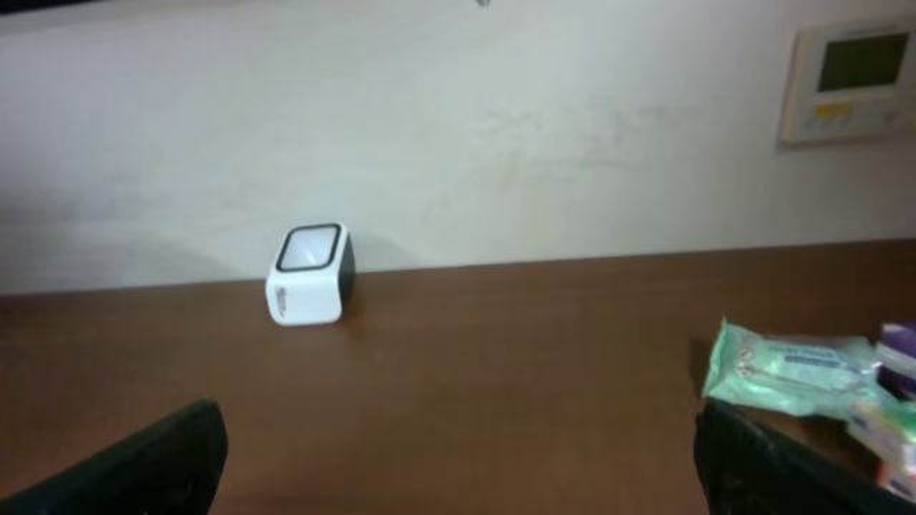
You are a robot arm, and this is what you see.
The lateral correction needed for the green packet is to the right.
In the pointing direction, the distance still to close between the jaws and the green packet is 21 centimeters.
